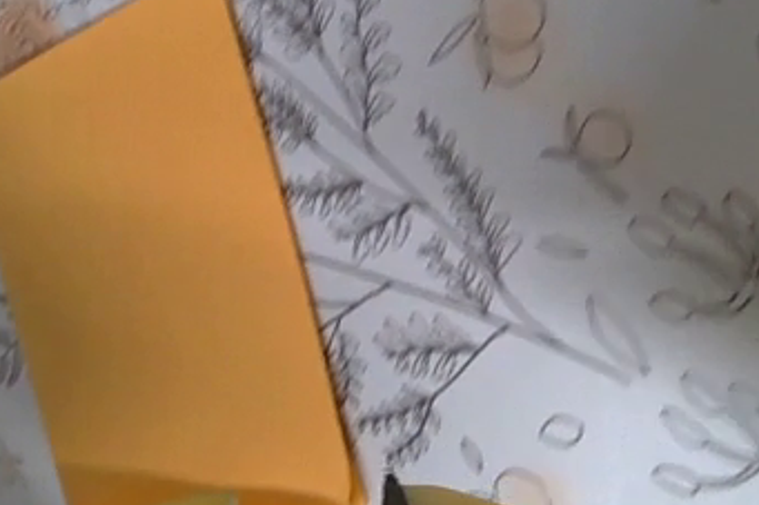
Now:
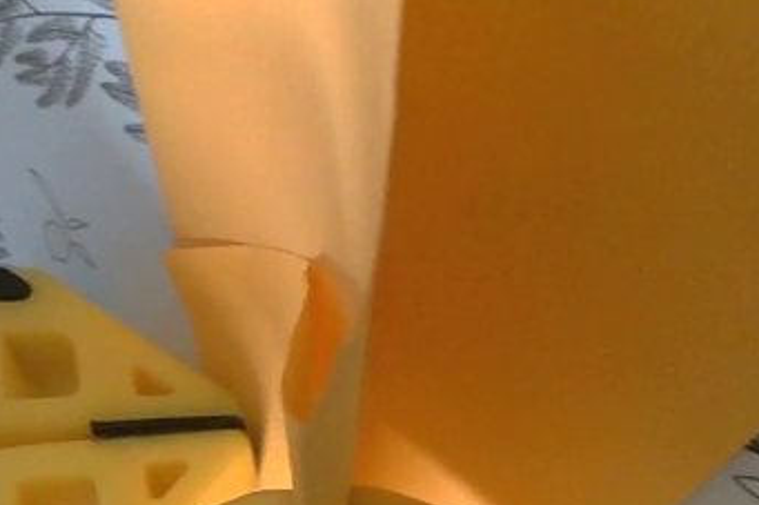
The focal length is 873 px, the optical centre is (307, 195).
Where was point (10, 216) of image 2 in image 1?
out of view
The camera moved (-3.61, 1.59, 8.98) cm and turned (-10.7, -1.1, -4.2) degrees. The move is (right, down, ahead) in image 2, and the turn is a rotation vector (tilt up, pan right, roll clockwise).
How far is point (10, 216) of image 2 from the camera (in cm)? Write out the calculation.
Match in image 1: out of view, so can't triangulate
Depth by eye ≈ 16.8 cm
